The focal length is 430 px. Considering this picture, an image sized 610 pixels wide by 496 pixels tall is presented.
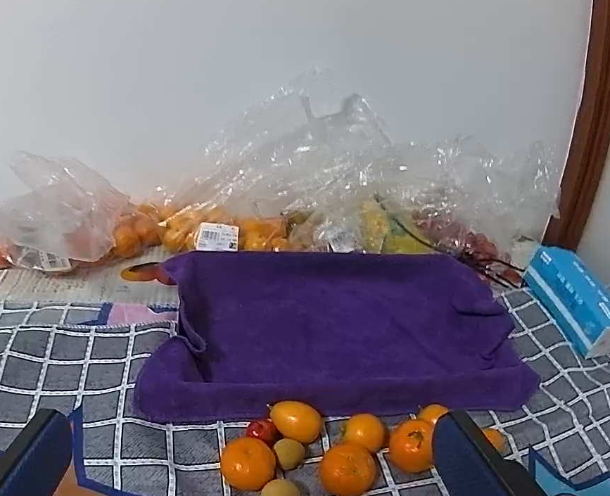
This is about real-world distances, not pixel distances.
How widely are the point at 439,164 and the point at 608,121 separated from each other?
0.440 meters

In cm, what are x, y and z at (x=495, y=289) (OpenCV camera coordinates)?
(26.2, 5.1, 55.1)

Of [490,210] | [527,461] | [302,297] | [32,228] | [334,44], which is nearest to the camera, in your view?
[527,461]

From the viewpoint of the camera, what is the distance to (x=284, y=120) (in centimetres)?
51.5

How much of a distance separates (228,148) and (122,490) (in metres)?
0.406

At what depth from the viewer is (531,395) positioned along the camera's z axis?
0.388m

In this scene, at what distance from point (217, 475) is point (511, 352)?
1.009ft

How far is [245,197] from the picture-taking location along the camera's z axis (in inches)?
21.98

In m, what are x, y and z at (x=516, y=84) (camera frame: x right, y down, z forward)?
(0.355, -0.276, 0.623)

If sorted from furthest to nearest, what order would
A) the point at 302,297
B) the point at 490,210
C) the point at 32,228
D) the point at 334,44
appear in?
the point at 490,210 → the point at 334,44 → the point at 302,297 → the point at 32,228

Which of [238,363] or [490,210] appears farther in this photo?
[490,210]

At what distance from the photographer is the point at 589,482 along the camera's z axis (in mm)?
293

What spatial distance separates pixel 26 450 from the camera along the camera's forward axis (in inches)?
2.83

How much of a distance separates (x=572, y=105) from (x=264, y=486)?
0.785 m

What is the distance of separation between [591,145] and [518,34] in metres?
0.251

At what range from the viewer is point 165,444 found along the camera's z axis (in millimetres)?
301

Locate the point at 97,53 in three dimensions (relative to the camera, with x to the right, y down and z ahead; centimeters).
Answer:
(-26.2, -26.4, 48.2)

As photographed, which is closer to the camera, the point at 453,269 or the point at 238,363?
the point at 238,363

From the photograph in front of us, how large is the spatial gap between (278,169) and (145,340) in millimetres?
283

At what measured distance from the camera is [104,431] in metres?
0.293

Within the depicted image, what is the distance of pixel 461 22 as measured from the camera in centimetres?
55.8

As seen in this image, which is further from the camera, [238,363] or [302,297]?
[302,297]

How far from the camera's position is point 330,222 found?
1.820 ft
